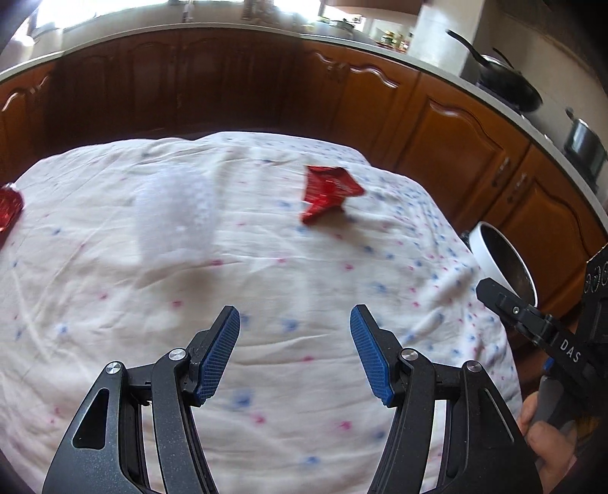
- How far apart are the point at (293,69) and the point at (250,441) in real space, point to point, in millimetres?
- 1619 millimetres
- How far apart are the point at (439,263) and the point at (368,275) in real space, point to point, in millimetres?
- 127 millimetres
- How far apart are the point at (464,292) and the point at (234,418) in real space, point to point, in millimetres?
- 298 millimetres
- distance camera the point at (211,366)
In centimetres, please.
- 7.6 centimetres
